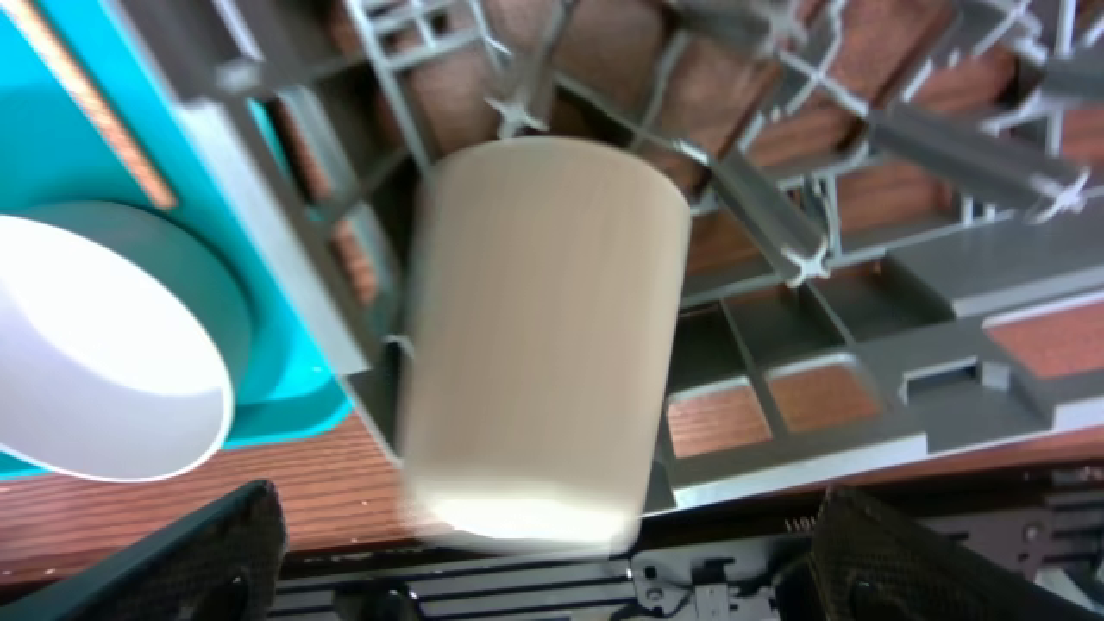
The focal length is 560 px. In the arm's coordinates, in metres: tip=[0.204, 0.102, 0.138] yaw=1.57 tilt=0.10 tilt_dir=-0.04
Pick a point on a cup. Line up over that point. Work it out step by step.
Cup: pixel (544, 328)
Spot straight below the gripper: (547, 415)
Gap right in the picture ≈ -0.001 m
Gap up in the picture ≈ 0.012 m
Picture right, in the arm's axes = (cos(yaw), sin(yaw)) = (cos(1.57), sin(1.57)) = (0.001, 1.000)
Picture up, in the arm's axes = (-sin(yaw), cos(yaw)) = (-1.000, 0.001)
Move = gap right × picture right + gap up × picture up = -0.001 × (0.001, 1.000) + 0.012 × (-1.000, 0.001) = (-0.012, -0.001) m
Goal = tip + move = (0.204, 0.102) + (-0.012, -0.001) = (0.192, 0.101) m
Distance to move = √((-0.012)² + (-0.001)²) = 0.012 m
Already lined up (within 0.02 m)? 0.012 < 0.02, so yes
